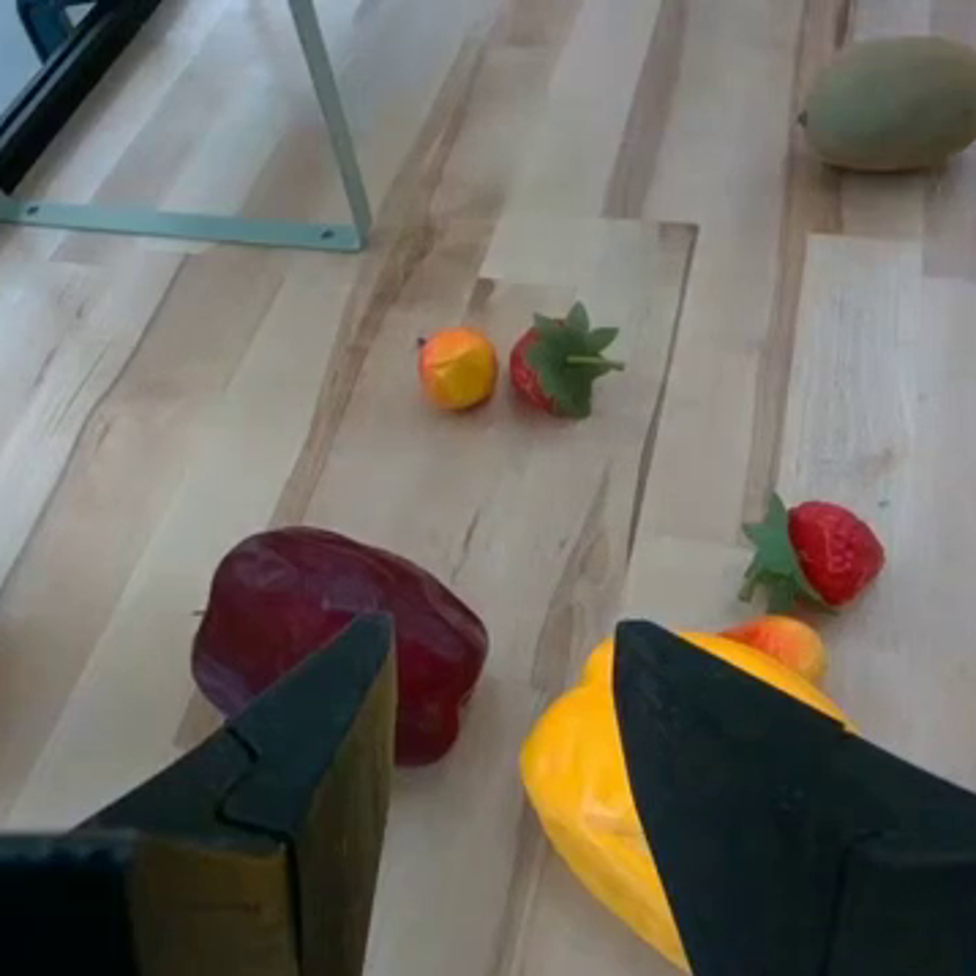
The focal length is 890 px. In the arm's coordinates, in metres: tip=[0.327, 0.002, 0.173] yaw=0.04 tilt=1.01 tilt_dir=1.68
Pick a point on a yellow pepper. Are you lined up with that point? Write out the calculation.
Yellow pepper: at (590, 783)
Spot straight below the gripper: (535, 936)
Error right in the picture ≈ 0.015 m
Error up in the picture ≈ 0.020 m
Picture right, in the arm's axes = (cos(yaw), sin(yaw)) = (cos(0.04), sin(0.04)) = (0.999, 0.040)
Picture up, in the arm's axes = (-sin(yaw), cos(yaw)) = (-0.040, 0.999)
Move = error right × picture right + error up × picture up = 0.015 × (0.999, 0.040) + 0.020 × (-0.040, 0.999) = (0.014, 0.021) m
Goal = tip + move = (0.327, 0.002) + (0.014, 0.021) = (0.341, 0.023) m
Distance to move = √(0.014² + 0.021²) = 0.025 m
Lined up (within 0.02 m)? 0.025 ≥ 0.02, so no
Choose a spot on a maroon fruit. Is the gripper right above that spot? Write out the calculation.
Maroon fruit: at (290, 601)
Spot straight below the gripper: (535, 936)
Error right in the picture ≈ -0.060 m
Error up in the picture ≈ 0.073 m
Picture right, in the arm's axes = (cos(yaw), sin(yaw)) = (cos(0.04), sin(0.04)) = (0.999, 0.040)
Picture up, in the arm's axes = (-sin(yaw), cos(yaw)) = (-0.040, 0.999)
Move = error right × picture right + error up × picture up = -0.060 × (0.999, 0.040) + 0.073 × (-0.040, 0.999) = (-0.063, 0.071) m
Goal = tip + move = (0.327, 0.002) + (-0.063, 0.071) = (0.264, 0.073) m
Distance to move = √((-0.063)² + 0.071²) = 0.095 m
Lined up (within 0.02 m)? 0.095 ≥ 0.02, so no
